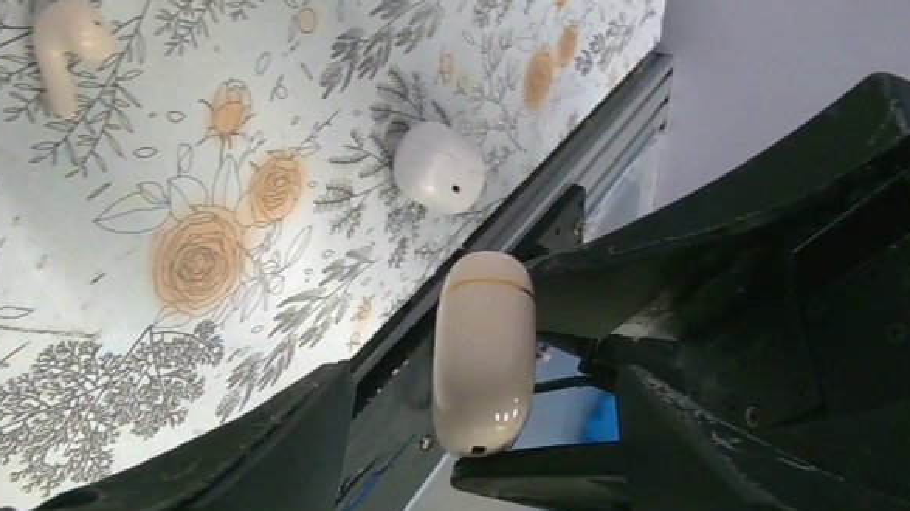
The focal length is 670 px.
**Question:** To get my fingers lined up with the white oval earbud, which way and how far do I move sideways, in centimeters? Roughly is fine. Return JSON. Use signs: + is right.
**Answer:** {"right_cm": -2}

**Question:** does the case fall within 2 centimeters of gripper tips
Return JSON.
**Answer:** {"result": true}

**Question:** Would a 9 centimeters advance of the TCP along its approach vector fall short of the white oval earbud? Return JSON.
**Answer:** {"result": true}

